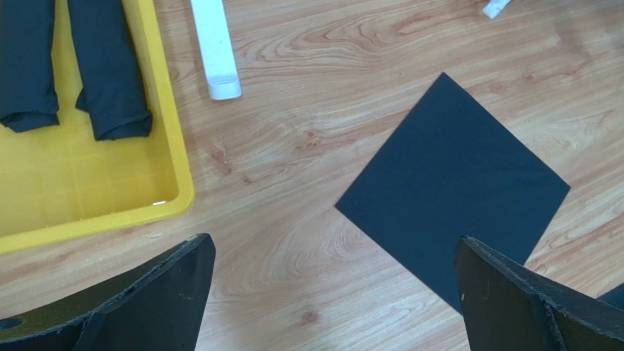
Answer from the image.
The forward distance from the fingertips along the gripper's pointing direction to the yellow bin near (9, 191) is 149 mm.
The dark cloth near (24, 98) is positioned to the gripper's left.
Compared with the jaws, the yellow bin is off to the left.
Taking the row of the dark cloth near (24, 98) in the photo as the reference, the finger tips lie below it.
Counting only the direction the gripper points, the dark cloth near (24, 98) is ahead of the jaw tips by 198 mm.
